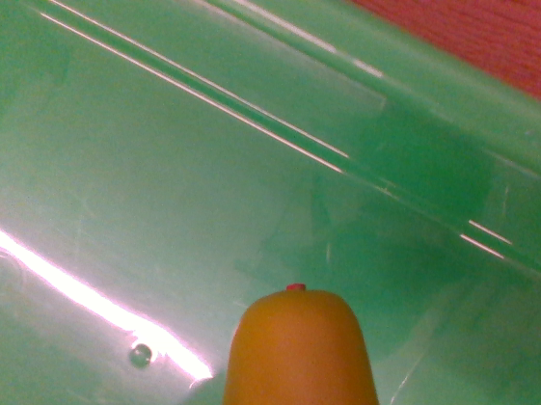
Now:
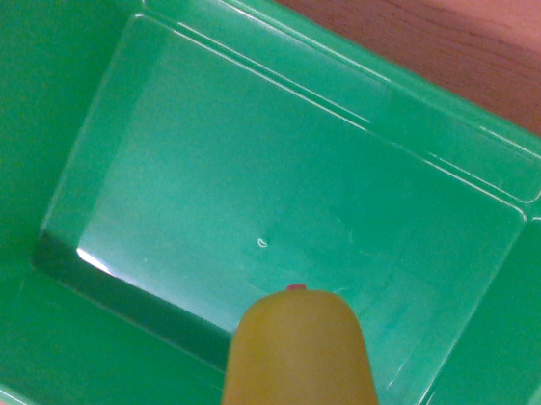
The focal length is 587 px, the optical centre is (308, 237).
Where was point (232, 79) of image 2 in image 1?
[81, 66]
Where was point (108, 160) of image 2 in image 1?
out of view
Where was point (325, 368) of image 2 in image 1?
moved
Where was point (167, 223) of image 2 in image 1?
out of view
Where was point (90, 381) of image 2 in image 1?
out of view
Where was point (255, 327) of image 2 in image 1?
moved
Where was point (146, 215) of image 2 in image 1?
out of view
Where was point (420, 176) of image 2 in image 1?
[422, 247]
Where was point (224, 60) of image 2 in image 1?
[65, 31]
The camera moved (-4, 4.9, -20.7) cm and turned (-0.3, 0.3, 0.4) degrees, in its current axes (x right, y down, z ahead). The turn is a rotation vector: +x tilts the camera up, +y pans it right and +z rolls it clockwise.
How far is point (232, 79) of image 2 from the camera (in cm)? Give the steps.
In image 1: (81, 66)
Lens distortion: small
Corrected for the turn = (81, 66) rotated by (0.3, -0.3, -0.4) degrees = (76, 64)
Parallax in x = 76 - 232 = -156 px
Pixels from centre = 76 - 308 = -232 px
Depth = (focal length × move right - pixels from centre × move ahead) / parallax = (587 × (-4) - (-232) × (-20.7)) / (-156) = (-2348 - 4802.4) / (-156) = -7150.4 / (-156) = 45.8 cm
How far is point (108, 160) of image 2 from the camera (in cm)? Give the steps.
In image 1: out of view, so can't triangulate
Estimated depth ≈ 48.2 cm
